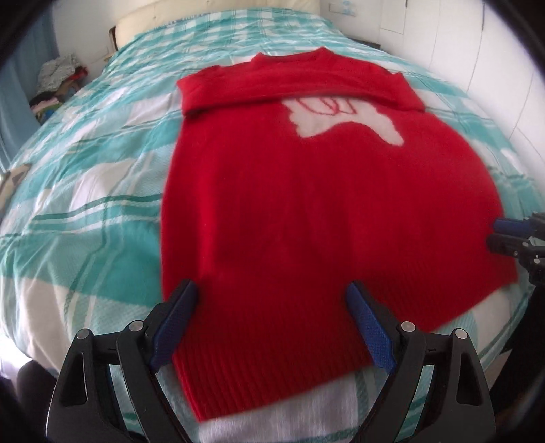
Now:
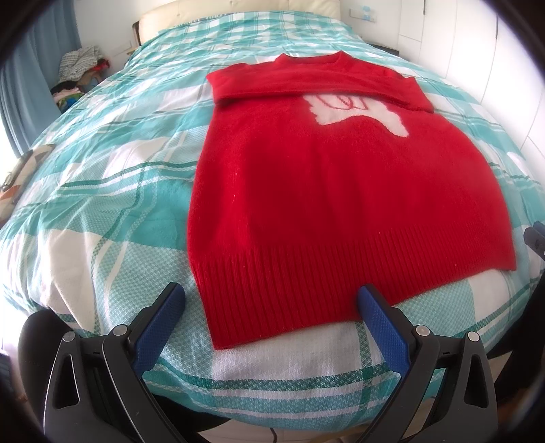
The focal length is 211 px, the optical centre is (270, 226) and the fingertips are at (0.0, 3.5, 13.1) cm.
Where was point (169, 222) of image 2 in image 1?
[138, 272]
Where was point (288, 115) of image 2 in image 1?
[266, 125]
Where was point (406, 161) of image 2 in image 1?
[401, 174]
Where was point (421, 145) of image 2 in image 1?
[416, 153]
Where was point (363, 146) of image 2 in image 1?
[353, 160]
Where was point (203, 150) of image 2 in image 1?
[170, 175]
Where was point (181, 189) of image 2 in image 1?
[147, 232]
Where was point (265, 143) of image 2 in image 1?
[240, 162]
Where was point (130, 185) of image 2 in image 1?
[95, 222]
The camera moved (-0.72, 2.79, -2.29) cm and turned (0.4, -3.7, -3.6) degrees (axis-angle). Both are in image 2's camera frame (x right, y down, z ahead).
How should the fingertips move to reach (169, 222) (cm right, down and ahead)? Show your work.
Same point in image 1: (138, 272)
Lens distortion: too large to triangulate
Depth by eye: about 13.8 cm
Right of the camera: about -7.2 cm
Down from the camera: about -0.3 cm
From the fingertips = (right, down, depth) - fingertips = (-7.2, -0.3, 13.8) - (0.0, 3.5, 13.1) = (-7.2, -3.8, 0.7) cm
Is that point where the fingertips would close? no
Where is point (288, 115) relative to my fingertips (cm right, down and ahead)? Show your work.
Same point in image 1: (266, 125)
Lens distortion: too large to triangulate
Depth by eye: about 20.4 cm
Right of the camera: about 2.0 cm
Down from the camera: about -12.0 cm
From the fingertips = (right, down, depth) - fingertips = (2.0, -12.0, 20.4) - (0.0, 3.5, 13.1) = (2.0, -15.5, 7.3) cm
Is that point where the fingertips would close? no
